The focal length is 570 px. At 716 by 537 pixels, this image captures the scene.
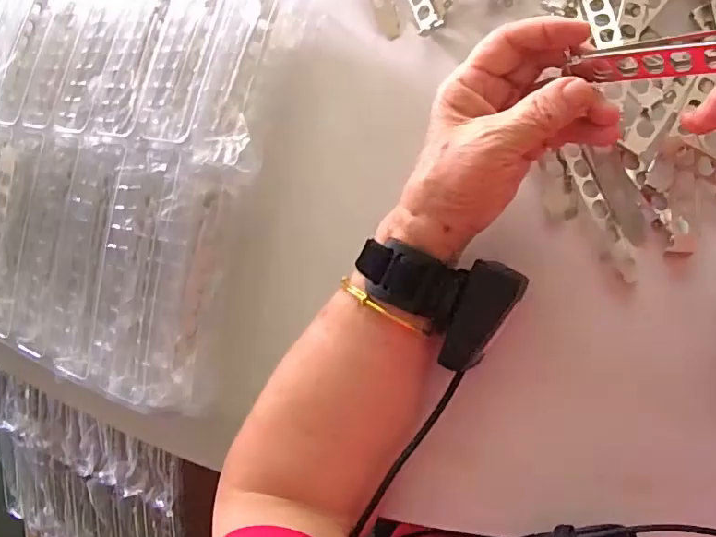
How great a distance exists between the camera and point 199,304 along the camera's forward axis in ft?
1.30

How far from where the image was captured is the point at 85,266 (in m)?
0.40

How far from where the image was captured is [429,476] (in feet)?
1.22

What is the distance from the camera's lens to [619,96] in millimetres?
339

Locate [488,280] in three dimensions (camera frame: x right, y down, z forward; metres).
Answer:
(0.076, 0.008, 0.329)

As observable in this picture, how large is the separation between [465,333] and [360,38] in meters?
0.24

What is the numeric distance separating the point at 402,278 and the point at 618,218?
15.3cm

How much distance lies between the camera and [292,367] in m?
0.34

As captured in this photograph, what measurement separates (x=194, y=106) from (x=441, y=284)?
0.21 metres

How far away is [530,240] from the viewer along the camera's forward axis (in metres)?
0.37

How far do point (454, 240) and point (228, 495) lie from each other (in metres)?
0.22

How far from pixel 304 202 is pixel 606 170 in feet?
0.75

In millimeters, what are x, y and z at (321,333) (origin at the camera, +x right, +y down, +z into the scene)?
(-23, 39, 342)

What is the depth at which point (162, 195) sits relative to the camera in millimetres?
393

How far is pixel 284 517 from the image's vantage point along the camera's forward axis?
12.84 inches

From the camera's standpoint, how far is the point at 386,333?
33.4 centimetres

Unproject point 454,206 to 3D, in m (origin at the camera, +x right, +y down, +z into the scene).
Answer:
(0.055, -0.035, 0.319)
